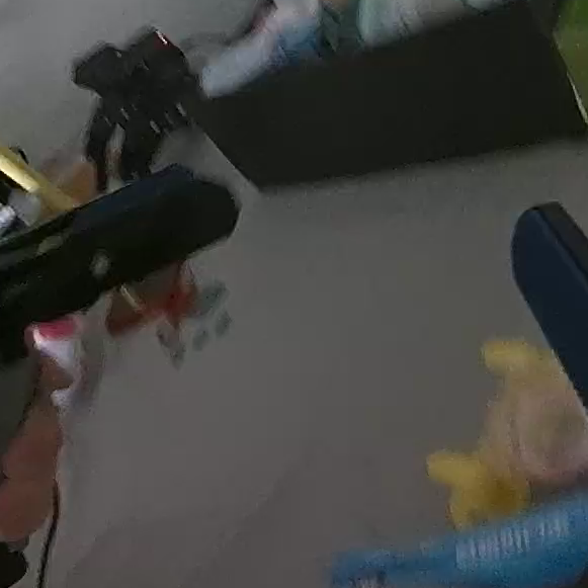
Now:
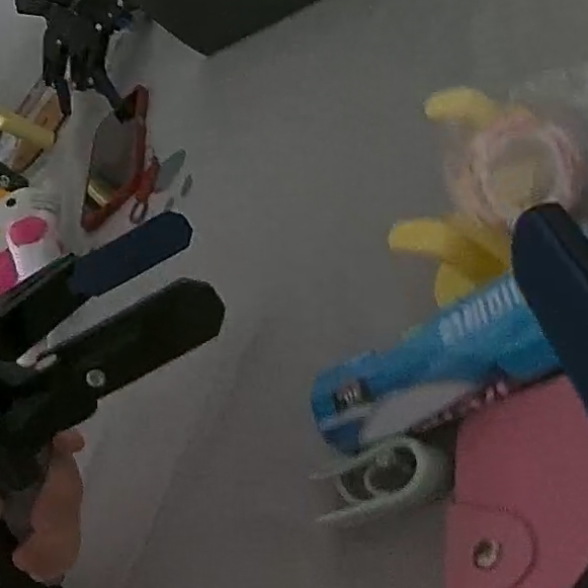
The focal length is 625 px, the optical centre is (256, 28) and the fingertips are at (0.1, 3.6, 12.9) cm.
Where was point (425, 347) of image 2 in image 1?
[440, 559]
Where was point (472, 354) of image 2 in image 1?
[478, 574]
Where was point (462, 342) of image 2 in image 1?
[472, 563]
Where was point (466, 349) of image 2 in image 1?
[474, 569]
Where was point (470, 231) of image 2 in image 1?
[499, 472]
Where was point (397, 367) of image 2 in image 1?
[411, 569]
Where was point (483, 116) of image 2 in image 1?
[531, 375]
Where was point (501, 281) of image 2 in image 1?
[516, 524]
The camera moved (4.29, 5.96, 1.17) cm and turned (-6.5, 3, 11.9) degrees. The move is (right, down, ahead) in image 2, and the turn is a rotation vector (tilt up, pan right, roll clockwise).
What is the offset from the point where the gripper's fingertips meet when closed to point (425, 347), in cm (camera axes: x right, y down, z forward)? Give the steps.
Match in image 1: (440, 559)
Lens distortion: too large to triangulate
Depth by eye: about 16.7 cm
Right of the camera: about 5.1 cm
Down from the camera: about 9.7 cm
Offset = (right, down, depth) - fingertips = (5.1, 9.7, 16.7) - (0.1, 3.6, 12.9) = (5.0, 6.1, 3.8) cm
Between the fingers? no
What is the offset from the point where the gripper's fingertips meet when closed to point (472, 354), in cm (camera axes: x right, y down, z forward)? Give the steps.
Match in image 1: (478, 574)
Lens distortion: too large to triangulate
Depth by eye: about 15.4 cm
Right of the camera: about 6.2 cm
Down from the camera: about 9.4 cm
Offset = (right, down, depth) - fingertips = (6.2, 9.4, 15.4) - (0.1, 3.6, 12.9) = (6.1, 5.8, 2.5) cm
Between the fingers? no
